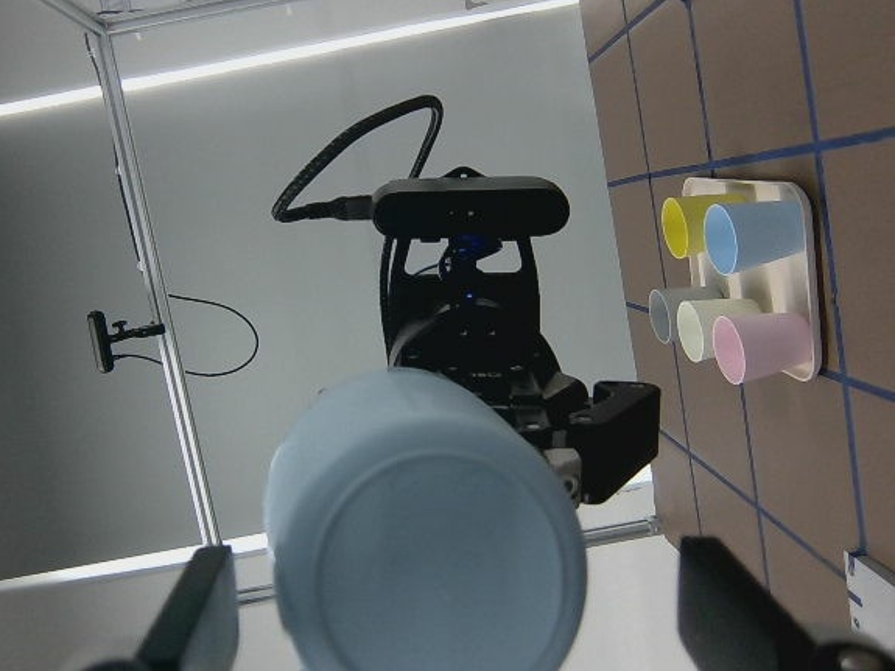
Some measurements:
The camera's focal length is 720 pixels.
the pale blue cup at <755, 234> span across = 0.066 m
